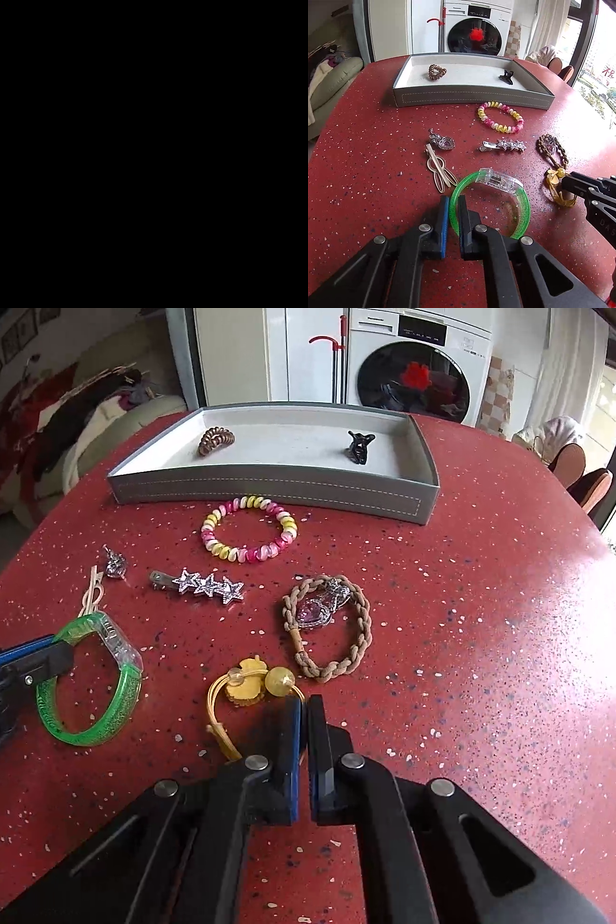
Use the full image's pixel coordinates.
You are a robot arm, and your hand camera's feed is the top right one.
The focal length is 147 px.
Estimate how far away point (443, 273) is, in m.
0.098
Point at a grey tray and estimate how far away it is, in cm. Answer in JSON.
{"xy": [471, 97], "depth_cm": 21.2}
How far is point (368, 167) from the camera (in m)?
0.151
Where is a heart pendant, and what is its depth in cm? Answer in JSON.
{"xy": [443, 142], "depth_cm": 16.8}
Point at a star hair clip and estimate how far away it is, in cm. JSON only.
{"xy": [504, 146], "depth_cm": 16.6}
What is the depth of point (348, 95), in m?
0.249
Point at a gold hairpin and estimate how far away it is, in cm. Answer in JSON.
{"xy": [439, 169], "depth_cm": 15.1}
